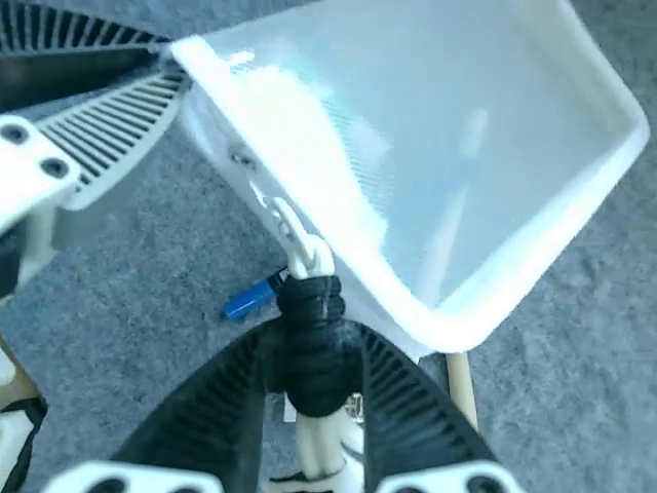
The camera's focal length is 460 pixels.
Looking at this photo, would you say pixel [40, 275] is nearer to the camera than pixel [407, 430]? no
How far is pixel [176, 174] from me, looking through this camera in millimetres? Leave out the unit. 234
Depth to pixel [568, 395], please. (in millimetres) Leave out the unit. 231
Pixel [50, 163] and pixel [176, 174]: distance in millimetres? Leave out the unit. 147
What's the z-distance of pixel [50, 163] from the camera in millimetres? Leave out the unit. 91
Estimate the camera's range to pixel [211, 439]. (in millimetres) Leave out the unit. 85
